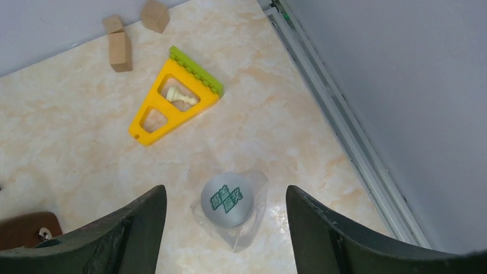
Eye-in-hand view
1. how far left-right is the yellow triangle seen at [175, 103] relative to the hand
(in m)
0.081 meters to the left, approximately.
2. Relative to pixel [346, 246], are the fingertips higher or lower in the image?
The fingertips are higher in the image.
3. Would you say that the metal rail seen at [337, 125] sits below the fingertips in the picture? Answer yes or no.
No.
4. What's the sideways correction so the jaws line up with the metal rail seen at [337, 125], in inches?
Maybe 6.4 inches to the right.
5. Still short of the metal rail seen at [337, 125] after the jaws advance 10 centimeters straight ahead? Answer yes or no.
yes
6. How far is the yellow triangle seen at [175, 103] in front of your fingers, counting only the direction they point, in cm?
About 23.1 centimeters, forward only.
